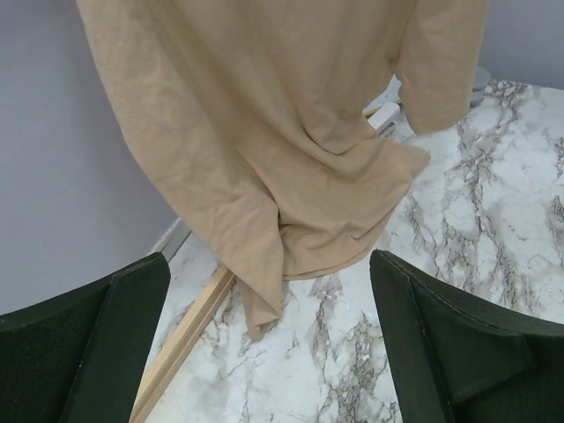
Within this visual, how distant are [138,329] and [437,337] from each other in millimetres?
93

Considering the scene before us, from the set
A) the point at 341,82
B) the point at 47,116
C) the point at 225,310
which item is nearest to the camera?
the point at 47,116

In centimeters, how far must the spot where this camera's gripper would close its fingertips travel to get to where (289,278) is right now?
33.9

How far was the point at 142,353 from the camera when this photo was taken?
0.120 metres

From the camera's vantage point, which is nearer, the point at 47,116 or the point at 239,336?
the point at 47,116

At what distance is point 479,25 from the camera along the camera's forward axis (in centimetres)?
33.9

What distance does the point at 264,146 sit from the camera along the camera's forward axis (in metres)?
0.499

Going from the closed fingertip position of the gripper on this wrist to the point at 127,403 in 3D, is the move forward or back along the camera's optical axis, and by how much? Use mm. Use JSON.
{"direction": "back", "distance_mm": 41}

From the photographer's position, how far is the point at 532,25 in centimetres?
65.7

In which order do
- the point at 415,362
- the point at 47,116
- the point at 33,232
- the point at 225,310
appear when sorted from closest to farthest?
1. the point at 415,362
2. the point at 47,116
3. the point at 33,232
4. the point at 225,310

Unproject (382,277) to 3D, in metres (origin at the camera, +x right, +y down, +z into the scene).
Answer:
(0.038, 0.024, 0.134)

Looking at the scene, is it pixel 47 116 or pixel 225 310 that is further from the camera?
pixel 225 310

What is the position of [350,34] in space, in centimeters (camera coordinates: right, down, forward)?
(7.1, -19.9, 37.7)

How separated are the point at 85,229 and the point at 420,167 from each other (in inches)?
19.93

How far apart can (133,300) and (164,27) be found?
1.070 feet

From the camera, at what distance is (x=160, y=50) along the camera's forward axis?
1.118ft

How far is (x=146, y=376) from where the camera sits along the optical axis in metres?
0.377

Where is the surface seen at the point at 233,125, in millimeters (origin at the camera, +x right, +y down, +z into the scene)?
(-68, -120, 458)

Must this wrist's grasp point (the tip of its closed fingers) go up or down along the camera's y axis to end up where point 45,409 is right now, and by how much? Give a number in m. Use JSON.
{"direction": "down", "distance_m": 0.023}

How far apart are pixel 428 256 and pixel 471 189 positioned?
0.151 m

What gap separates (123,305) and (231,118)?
37.7cm

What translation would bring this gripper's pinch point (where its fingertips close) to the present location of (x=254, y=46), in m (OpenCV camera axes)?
(-0.027, -0.207, 0.232)

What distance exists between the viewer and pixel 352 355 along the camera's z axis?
0.412 meters

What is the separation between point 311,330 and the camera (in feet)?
1.424

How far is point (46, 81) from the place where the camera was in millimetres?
325

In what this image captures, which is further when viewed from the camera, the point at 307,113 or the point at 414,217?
the point at 414,217

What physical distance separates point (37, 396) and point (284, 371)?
0.372 m
